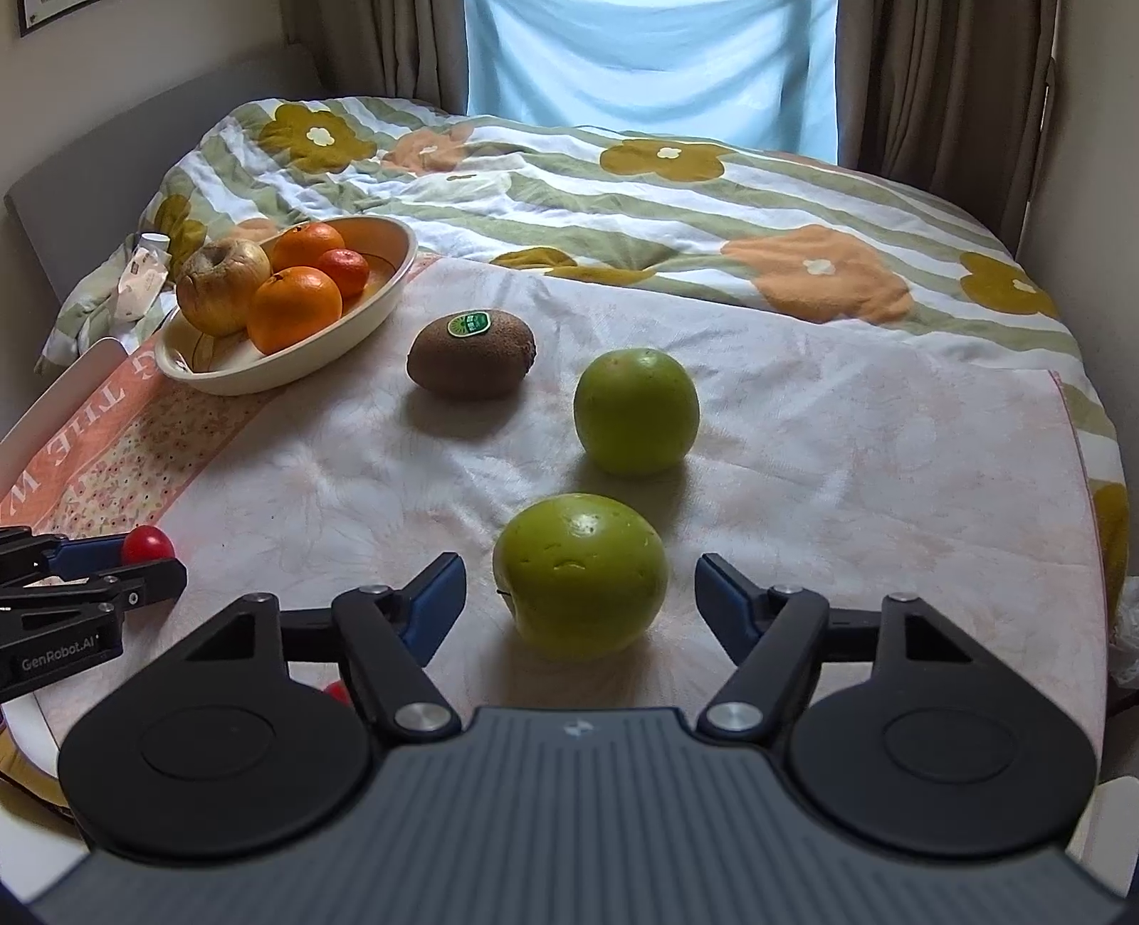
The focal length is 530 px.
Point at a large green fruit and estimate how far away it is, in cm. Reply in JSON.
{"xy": [579, 563], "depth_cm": 14.4}
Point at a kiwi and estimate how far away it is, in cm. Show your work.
Pixel: (456, 358)
Endpoints: (408, 354), (535, 354)
Size in the image = 535 − 408 = 127 px
True size ≈ 6.4 cm
Depth = focal length × true size ÷ size in the image = 530 × 6.4 ÷ 127 = 26.7 cm
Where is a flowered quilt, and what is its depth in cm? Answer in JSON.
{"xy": [816, 242], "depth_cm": 72.6}
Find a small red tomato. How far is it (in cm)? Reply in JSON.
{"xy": [144, 544], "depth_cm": 18.0}
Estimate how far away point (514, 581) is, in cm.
15.0
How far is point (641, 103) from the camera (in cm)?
130.0
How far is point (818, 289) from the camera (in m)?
0.639
